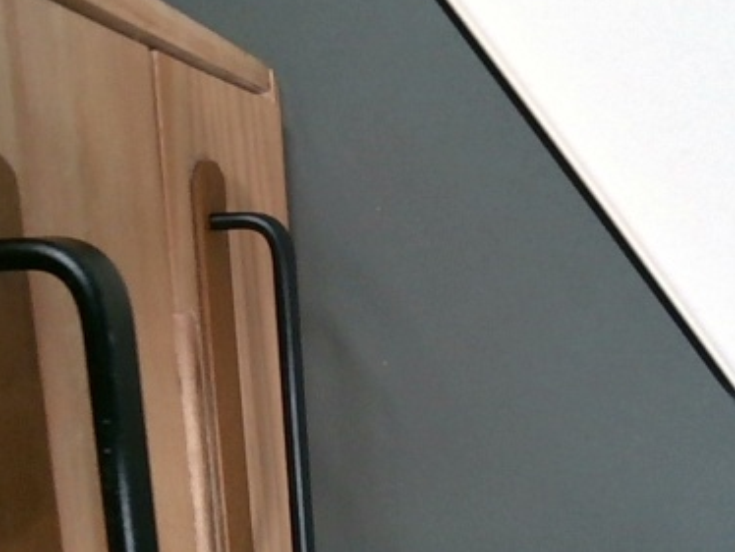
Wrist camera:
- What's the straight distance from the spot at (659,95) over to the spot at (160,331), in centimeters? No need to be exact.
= 28
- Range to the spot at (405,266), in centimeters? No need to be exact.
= 43
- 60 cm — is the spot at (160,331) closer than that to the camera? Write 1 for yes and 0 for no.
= 1
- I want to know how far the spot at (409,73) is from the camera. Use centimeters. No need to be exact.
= 42
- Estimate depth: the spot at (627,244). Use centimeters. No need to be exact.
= 40
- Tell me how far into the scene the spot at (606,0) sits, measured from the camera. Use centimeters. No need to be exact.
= 40
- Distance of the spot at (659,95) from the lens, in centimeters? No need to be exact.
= 40
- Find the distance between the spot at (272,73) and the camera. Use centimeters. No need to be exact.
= 42
